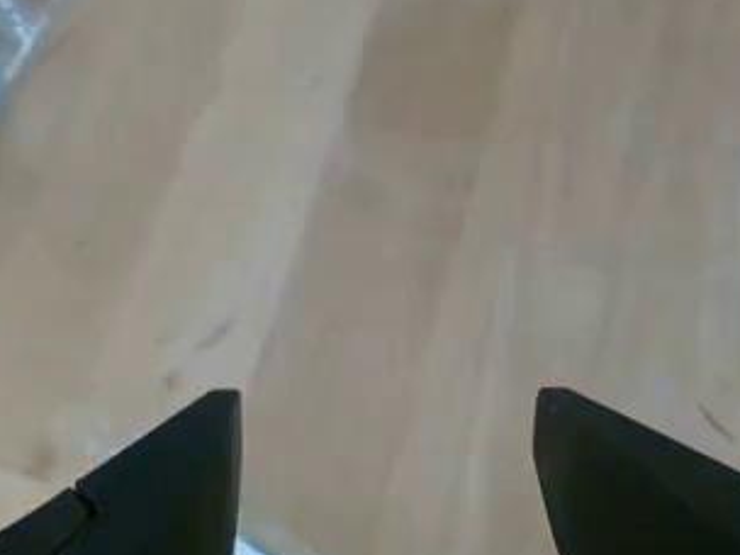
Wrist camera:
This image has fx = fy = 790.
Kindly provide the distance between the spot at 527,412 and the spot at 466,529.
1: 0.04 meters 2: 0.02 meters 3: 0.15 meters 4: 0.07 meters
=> 1
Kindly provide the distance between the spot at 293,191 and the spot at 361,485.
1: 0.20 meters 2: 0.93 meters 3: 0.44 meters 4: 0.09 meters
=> 4
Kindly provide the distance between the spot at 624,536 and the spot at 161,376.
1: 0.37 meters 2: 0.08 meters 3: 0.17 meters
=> 3
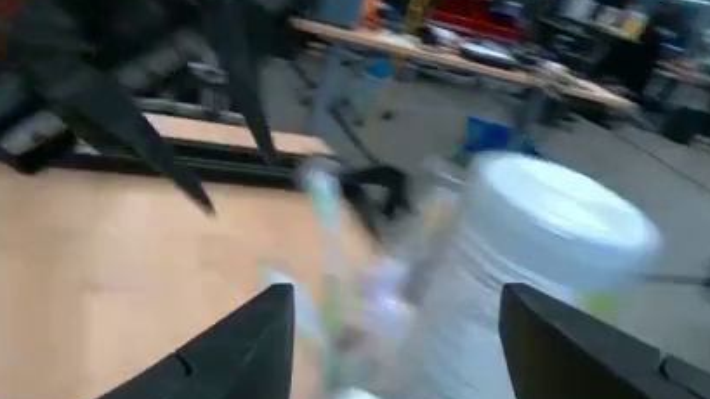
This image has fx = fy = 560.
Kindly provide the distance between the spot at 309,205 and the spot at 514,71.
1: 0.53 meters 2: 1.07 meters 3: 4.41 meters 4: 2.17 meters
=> 4
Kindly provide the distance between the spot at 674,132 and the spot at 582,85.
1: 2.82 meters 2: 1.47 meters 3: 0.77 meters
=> 1
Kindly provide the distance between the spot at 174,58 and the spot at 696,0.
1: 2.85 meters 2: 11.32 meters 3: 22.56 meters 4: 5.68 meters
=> 4
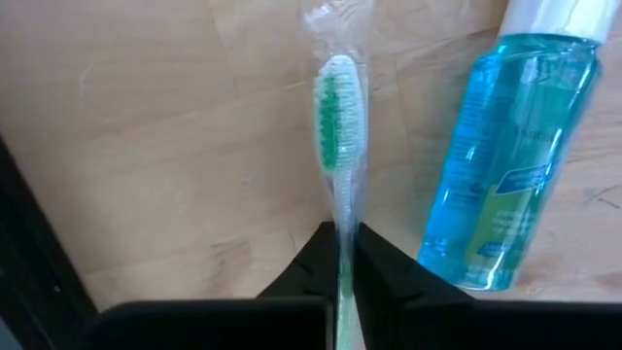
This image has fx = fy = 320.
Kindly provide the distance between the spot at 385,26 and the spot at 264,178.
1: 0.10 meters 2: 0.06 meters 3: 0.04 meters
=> 2
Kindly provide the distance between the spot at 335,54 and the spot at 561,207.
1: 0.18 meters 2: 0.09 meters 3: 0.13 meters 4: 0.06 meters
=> 2
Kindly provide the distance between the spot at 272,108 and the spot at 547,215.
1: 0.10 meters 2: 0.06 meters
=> 1
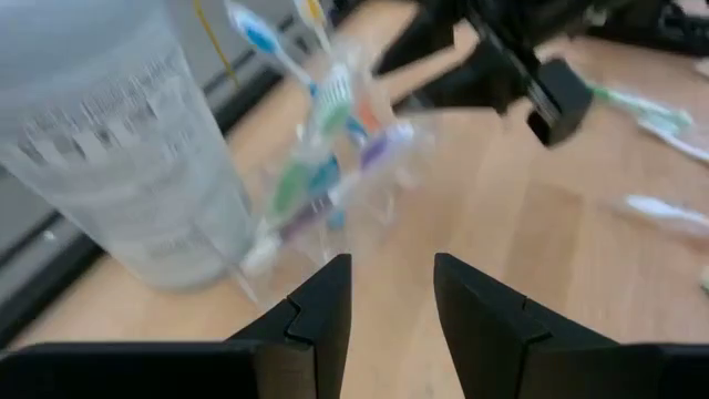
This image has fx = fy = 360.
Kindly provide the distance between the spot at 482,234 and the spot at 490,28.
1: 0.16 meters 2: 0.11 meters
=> 1
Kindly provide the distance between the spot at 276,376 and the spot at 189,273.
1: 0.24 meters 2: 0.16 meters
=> 1
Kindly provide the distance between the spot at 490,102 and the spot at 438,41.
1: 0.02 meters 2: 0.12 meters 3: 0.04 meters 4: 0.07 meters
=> 4
